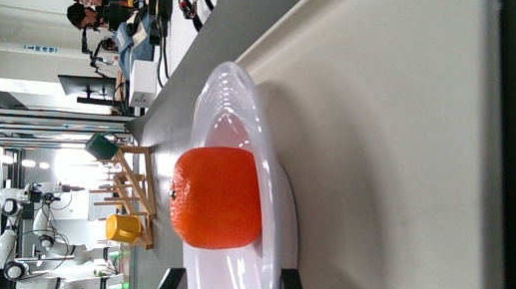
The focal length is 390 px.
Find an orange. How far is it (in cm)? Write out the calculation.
Location: (217, 199)
Opposite edges: (215, 146), (215, 249)
Apparent size = 249 - 146 = 103 px
Real size ≈ 6.2 cm
Distance = focal length × real size / apparent size = 390 × 6.2 / 103 = 23.5 cm
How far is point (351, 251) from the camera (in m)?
0.165
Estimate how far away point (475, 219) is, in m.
0.109
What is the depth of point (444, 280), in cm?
11.8
